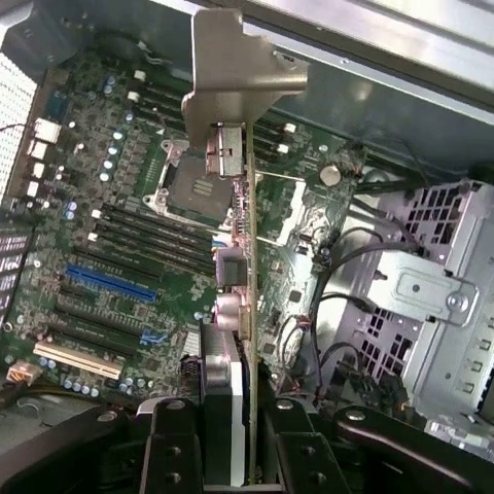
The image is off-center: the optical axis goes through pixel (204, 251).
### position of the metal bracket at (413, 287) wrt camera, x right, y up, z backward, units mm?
(167, -29, -323)

